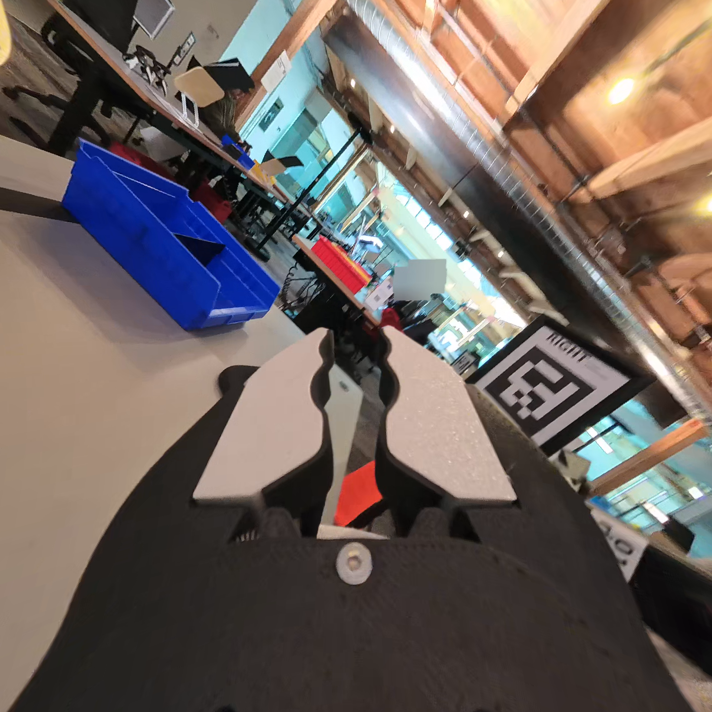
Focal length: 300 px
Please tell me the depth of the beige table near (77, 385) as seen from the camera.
I'd estimate 28.5cm.
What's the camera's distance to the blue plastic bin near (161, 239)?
Close to 42.2cm.
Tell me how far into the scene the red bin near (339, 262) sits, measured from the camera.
I'd estimate 188.1cm.
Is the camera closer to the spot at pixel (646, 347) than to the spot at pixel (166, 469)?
No
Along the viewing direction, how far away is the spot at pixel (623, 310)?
The spot at pixel (623, 310) sits about 360.1cm away.
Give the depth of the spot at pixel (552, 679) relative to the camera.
Approximately 3.8cm.
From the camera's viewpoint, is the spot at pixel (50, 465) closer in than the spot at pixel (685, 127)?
Yes
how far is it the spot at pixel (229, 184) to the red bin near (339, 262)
257.3cm or so.
